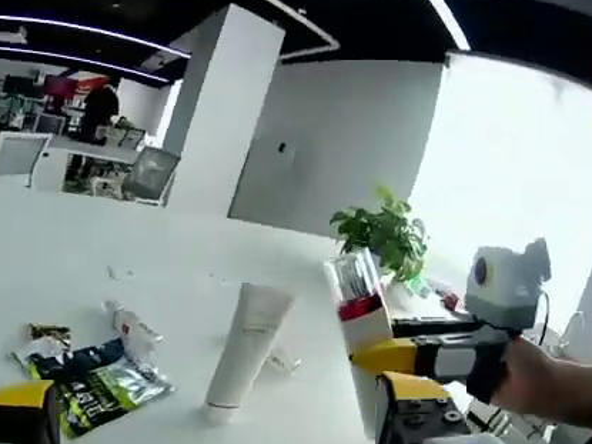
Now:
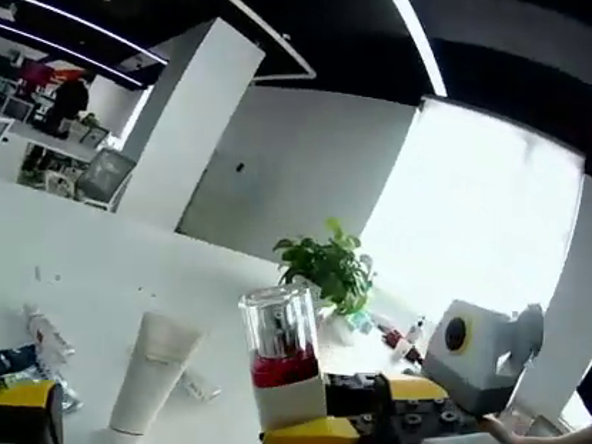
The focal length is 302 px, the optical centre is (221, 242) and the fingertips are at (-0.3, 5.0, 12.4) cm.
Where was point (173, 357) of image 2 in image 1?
[269, 324]
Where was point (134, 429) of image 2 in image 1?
[231, 401]
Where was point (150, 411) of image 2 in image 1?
[246, 382]
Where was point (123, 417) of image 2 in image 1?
[220, 391]
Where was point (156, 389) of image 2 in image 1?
[252, 358]
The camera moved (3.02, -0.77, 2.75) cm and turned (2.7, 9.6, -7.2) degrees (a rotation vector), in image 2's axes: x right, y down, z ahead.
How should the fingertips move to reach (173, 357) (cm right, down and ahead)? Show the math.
Same point in image 1: (269, 324)
Lens distortion: too large to triangulate
Depth ≈ 25.1 cm
Right of the camera ≈ -4.2 cm
Down from the camera ≈ 10.2 cm
From the fingertips = (right, down, depth) − fingertips = (-4.2, 10.2, 25.1) − (-0.3, 5.0, 12.4) = (-3.9, 5.2, 12.7) cm
Between the fingers? no
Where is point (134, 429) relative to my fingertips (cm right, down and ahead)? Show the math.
Same point in image 1: (231, 401)
Lens distortion: too large to triangulate
Depth ≈ 26.5 cm
Right of the camera ≈ -9.1 cm
Down from the camera ≈ 19.7 cm
From the fingertips = (right, down, depth) − fingertips = (-9.1, 19.7, 26.5) − (-0.3, 5.0, 12.4) = (-8.8, 14.7, 14.1) cm
Between the fingers? no
